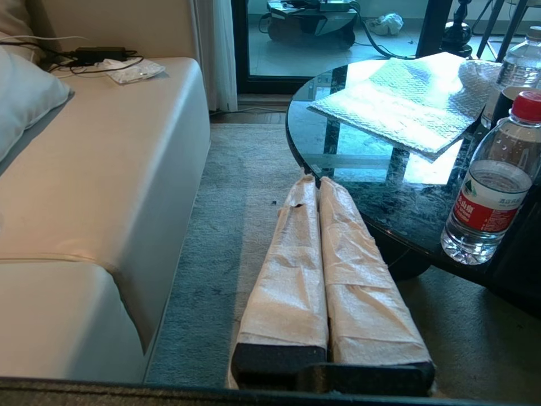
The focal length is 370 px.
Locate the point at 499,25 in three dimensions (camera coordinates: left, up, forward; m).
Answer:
(-1.743, 1.353, 2.719)

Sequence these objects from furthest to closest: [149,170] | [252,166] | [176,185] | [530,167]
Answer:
[252,166]
[176,185]
[149,170]
[530,167]

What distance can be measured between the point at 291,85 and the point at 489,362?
1603 millimetres

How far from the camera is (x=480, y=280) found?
449 mm

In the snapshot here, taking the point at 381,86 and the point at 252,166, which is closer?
the point at 381,86

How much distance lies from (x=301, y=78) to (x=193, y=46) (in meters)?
1.011

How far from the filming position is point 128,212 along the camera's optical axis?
57.5 cm

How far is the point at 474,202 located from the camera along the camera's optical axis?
407 mm

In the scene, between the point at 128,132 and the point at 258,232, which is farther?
the point at 258,232

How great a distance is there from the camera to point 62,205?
22.42 inches

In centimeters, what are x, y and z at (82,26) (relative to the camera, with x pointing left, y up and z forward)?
(52.4, 49.3, 103.3)

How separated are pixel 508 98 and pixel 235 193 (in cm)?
87.6

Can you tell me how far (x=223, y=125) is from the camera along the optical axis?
1.712 m

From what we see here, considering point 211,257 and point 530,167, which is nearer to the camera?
point 530,167

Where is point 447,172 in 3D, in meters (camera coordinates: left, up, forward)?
(-0.310, 0.053, 0.627)

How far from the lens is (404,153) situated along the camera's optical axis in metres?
0.677

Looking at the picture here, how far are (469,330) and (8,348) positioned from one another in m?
0.915

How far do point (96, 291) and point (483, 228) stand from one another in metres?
0.481

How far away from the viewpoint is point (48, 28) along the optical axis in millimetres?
1033

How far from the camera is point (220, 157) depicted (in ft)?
4.908

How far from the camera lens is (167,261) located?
0.716m

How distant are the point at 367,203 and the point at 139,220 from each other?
0.360m

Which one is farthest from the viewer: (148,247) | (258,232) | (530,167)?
(258,232)
